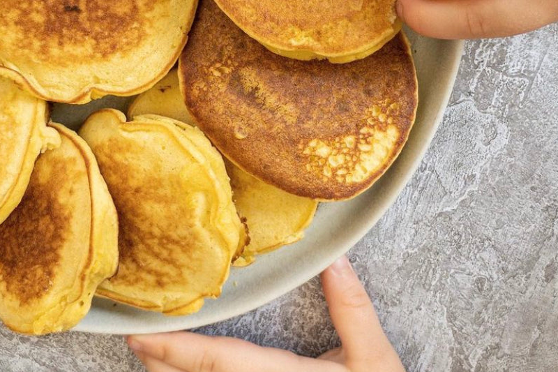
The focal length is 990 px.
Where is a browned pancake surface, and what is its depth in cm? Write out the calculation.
Pixel: (298, 107)
Opposite edges: (178, 72), (404, 141)
Apparent span = √((404 - 178)² + (141 - 72)²) = 236 px
Real span ≈ 7.4 cm
Depth = focal length × real span / apparent span = 990 × 7.4 / 236 = 31.0 cm
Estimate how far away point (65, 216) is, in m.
0.305
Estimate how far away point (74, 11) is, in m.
0.302
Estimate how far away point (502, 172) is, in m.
0.348
